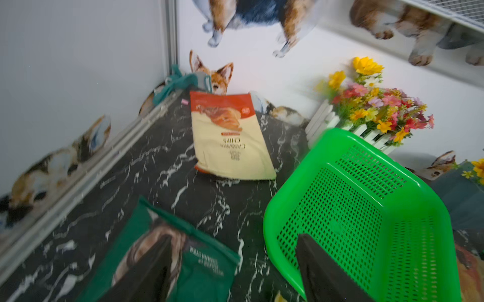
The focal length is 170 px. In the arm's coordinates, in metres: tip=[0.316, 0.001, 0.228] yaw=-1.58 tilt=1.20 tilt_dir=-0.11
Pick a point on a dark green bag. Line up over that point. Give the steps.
Dark green bag: at (204, 261)
Where the gripper would land: (200, 280)
Error right in the picture ≈ 0.003 m
Error up in the picture ≈ 0.023 m
Picture right, in the arm's axes = (cos(yaw), sin(yaw)) = (cos(-1.58), sin(-1.58)) = (-0.009, -1.000)
Picture up, in the arm's axes = (-sin(yaw), cos(yaw)) = (1.000, -0.009)
Move = error right × picture right + error up × picture up = 0.003 × (-0.009, -1.000) + 0.023 × (1.000, -0.009) = (0.023, -0.003) m
Target = tip + move = (0.316, 0.001) + (0.023, -0.003) = (0.339, -0.002) m
Distance to move = √(0.023² + (-0.003)²) = 0.023 m
Lined up already (within 0.02 m)? 0.023 ≥ 0.02, so no
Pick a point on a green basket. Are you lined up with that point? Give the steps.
Green basket: at (350, 198)
Where the gripper would land: (200, 280)
Error right in the picture ≈ 0.348 m
Error up in the picture ≈ 0.162 m
Picture right, in the arm's axes = (cos(yaw), sin(yaw)) = (cos(-1.58), sin(-1.58)) = (-0.009, -1.000)
Picture up, in the arm's axes = (-sin(yaw), cos(yaw)) = (1.000, -0.009)
Move = error right × picture right + error up × picture up = 0.348 × (-0.009, -1.000) + 0.162 × (1.000, -0.009) = (0.159, -0.349) m
Target = tip + move = (0.316, 0.001) + (0.159, -0.349) = (0.475, -0.348) m
Distance to move = √(0.159² + (-0.349)²) = 0.384 m
Lined up (within 0.02 m)? 0.384 ≥ 0.02, so no
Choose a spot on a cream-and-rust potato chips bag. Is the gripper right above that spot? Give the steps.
Cream-and-rust potato chips bag: at (231, 149)
Where the gripper would land: (200, 280)
Error right in the picture ≈ 0.041 m
Error up in the picture ≈ 0.247 m
Picture right, in the arm's axes = (cos(yaw), sin(yaw)) = (cos(-1.58), sin(-1.58)) = (-0.009, -1.000)
Picture up, in the arm's axes = (-sin(yaw), cos(yaw)) = (1.000, -0.009)
Move = error right × picture right + error up × picture up = 0.041 × (-0.009, -1.000) + 0.247 × (1.000, -0.009) = (0.247, -0.043) m
Target = tip + move = (0.316, 0.001) + (0.247, -0.043) = (0.563, -0.042) m
Distance to move = √(0.247² + (-0.043)²) = 0.251 m
Lined up (within 0.02 m)? 0.251 ≥ 0.02, so no
